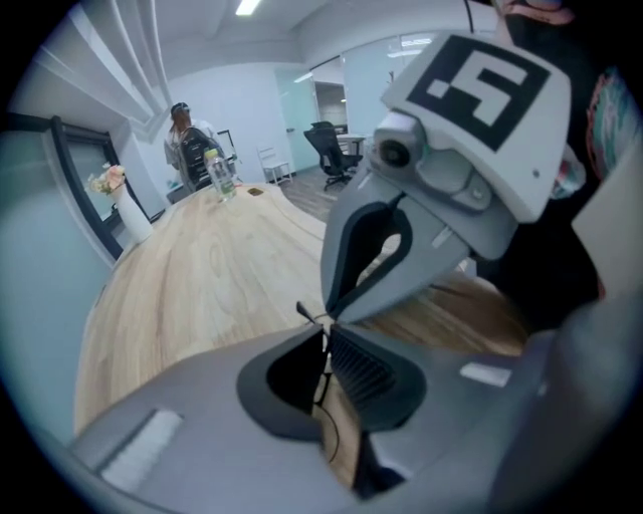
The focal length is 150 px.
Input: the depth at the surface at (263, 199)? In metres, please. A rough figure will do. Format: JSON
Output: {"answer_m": 0.4}
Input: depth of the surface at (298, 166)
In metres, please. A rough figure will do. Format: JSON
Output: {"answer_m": 3.3}
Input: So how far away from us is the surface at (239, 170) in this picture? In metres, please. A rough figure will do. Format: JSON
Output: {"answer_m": 2.5}
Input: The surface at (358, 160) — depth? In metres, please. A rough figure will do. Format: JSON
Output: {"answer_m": 2.1}
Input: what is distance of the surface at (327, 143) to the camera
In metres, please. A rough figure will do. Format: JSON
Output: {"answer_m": 1.7}
